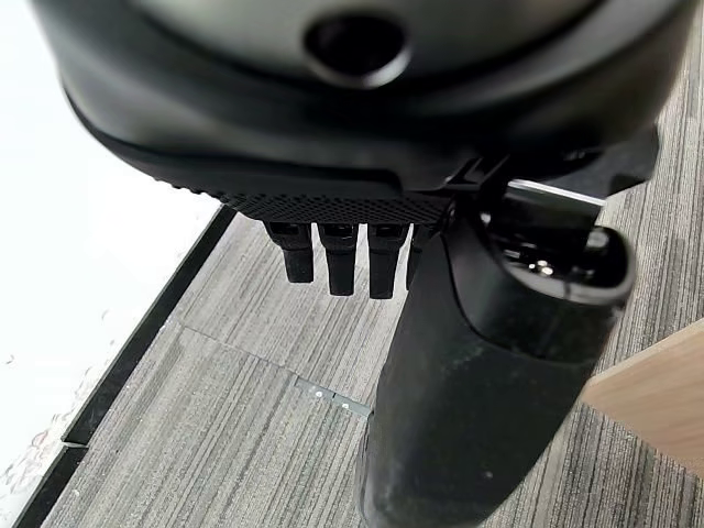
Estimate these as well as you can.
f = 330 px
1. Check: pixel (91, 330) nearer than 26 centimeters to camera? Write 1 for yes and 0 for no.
0
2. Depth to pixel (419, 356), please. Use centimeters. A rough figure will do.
Depth: 6 centimeters.
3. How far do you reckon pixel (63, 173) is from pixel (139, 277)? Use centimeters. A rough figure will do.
Estimated: 21 centimeters.
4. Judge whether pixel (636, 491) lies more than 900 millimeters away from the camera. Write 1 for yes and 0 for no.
0
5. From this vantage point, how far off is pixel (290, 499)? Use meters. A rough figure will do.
Maybe 0.48 meters.
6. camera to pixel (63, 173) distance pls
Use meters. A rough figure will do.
Roughly 0.51 meters.
